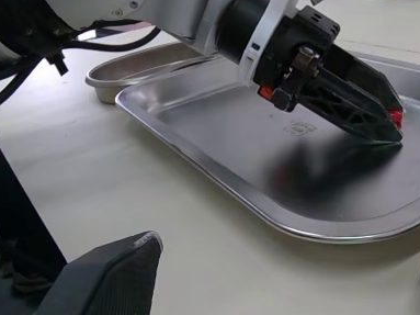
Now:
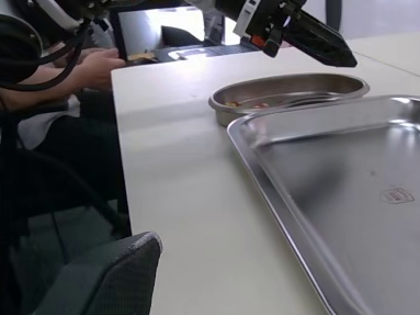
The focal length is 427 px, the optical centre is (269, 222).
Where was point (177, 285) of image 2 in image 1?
hidden
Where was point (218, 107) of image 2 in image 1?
[98, 83]
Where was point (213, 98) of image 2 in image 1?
[89, 76]
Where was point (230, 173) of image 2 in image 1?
[131, 143]
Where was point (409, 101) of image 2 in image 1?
hidden
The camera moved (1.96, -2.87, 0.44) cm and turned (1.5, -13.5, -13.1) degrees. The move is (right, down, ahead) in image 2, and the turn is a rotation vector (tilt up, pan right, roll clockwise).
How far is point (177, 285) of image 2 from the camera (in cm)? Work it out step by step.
Same point in image 1: hidden, so can't triangulate
Estimated depth ≈ 24.3 cm
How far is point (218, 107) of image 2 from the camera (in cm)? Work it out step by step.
Same point in image 1: (98, 83)
Lens distortion: small
Without the rotation = (98, 83) rotated by (-1.5, 13.5, 13.1) degrees = (238, 80)
Parallax in y = 80 - 107 = -27 px
Pixels from centre = 80 - 222 = -142 px
Depth = (focal length · move down - pixels from centre · move ahead) / parallax = (427 · (-2.87) - (-142) · 0.44) / (-27) = (-1225.49 - (-62.48)) / (-27) = -1163.01 / (-27) = 43.1 cm
